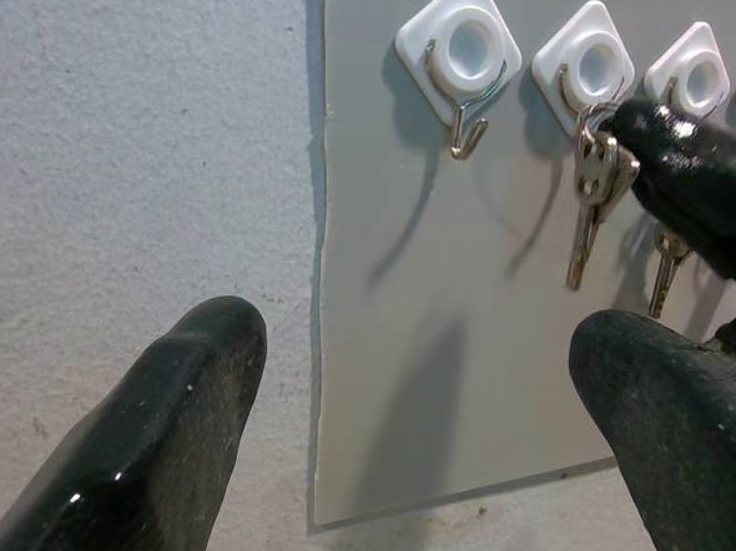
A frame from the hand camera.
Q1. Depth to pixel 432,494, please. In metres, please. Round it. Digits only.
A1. 0.25

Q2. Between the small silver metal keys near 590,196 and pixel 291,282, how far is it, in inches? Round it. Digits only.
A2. 5

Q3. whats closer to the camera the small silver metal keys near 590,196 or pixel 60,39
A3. pixel 60,39

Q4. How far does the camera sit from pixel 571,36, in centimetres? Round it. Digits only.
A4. 20

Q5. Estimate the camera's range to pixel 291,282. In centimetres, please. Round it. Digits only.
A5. 20

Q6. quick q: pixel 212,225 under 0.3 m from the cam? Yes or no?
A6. yes

